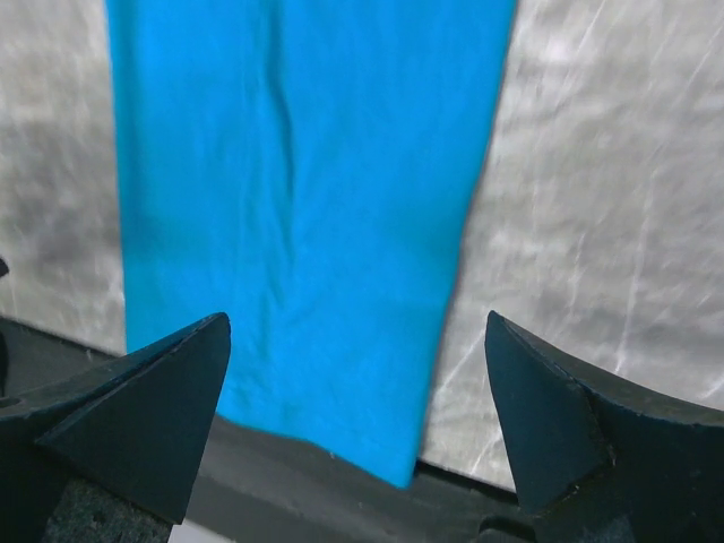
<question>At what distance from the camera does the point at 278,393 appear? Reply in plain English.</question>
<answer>About 26.3 centimeters from the camera.</answer>
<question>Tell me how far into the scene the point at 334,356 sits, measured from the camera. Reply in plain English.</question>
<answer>24.5 centimeters, roughly.</answer>
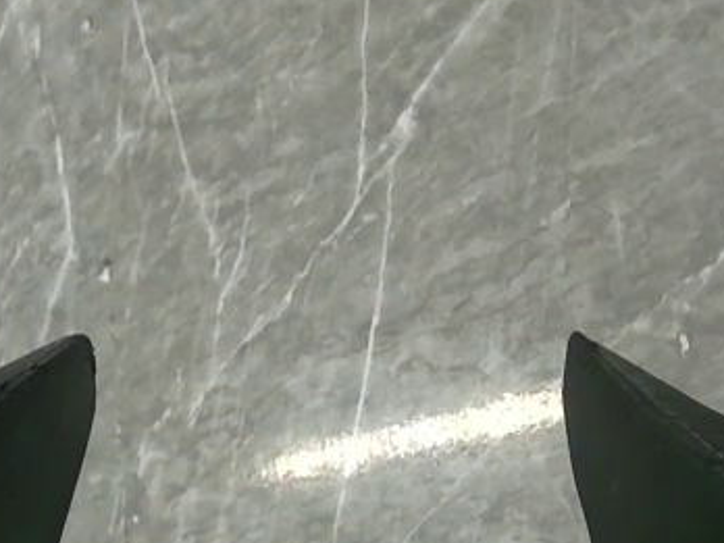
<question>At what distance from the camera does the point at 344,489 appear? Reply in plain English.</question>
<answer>About 42.6 centimeters from the camera.</answer>
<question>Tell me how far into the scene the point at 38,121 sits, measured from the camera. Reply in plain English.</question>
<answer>61.4 centimeters, roughly.</answer>
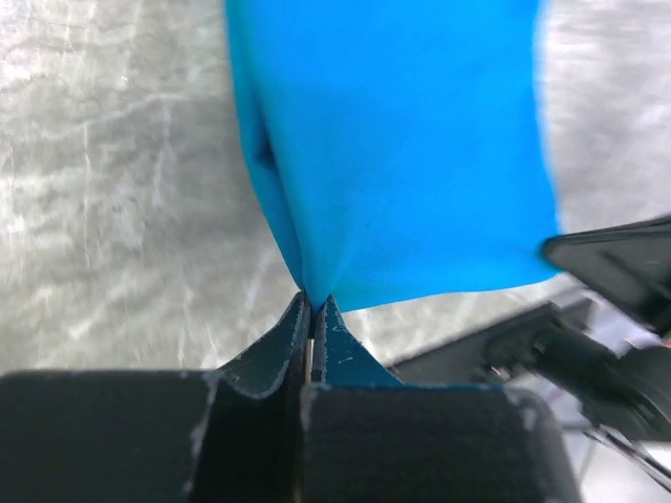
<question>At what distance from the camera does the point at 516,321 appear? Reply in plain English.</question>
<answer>About 42.4 centimeters from the camera.</answer>
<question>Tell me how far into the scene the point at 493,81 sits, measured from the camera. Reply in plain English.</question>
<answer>27.5 centimeters, roughly.</answer>
